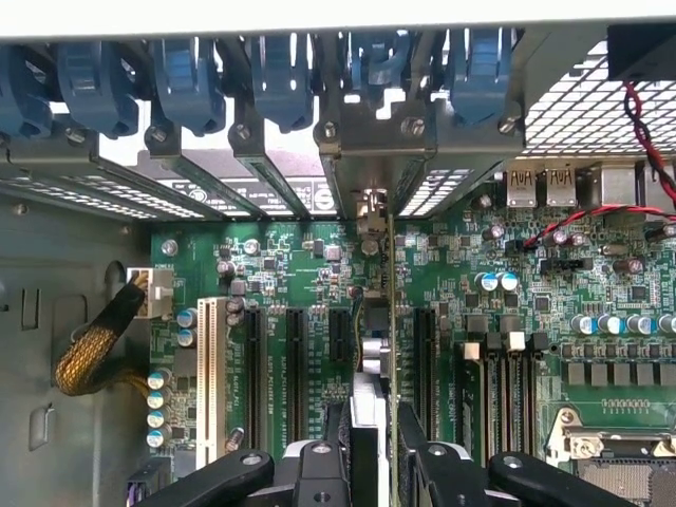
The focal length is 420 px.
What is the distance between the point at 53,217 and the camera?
0.153 meters

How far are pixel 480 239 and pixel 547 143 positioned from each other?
61 millimetres

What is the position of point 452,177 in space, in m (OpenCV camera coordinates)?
(0.033, -0.023, 0.119)

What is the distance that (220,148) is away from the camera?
10.1 cm

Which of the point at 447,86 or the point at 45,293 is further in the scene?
the point at 45,293

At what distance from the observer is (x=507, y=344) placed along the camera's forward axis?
0.614 feet

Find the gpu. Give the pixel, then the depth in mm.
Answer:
(390, 316), 147 mm

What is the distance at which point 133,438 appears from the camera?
201mm

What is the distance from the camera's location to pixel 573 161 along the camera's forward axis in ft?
0.566

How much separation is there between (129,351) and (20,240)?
75 mm

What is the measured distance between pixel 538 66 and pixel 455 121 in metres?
0.020

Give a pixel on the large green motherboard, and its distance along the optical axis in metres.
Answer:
(307, 264), 0.207 metres

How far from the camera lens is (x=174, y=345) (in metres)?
0.207

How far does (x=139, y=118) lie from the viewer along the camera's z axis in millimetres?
98

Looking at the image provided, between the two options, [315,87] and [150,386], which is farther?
[150,386]

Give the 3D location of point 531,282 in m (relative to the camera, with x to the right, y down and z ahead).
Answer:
(0.095, 0.012, 0.201)

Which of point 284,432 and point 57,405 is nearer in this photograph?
point 57,405

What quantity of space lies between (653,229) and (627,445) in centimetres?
10.2

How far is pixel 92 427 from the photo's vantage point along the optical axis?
17.4cm
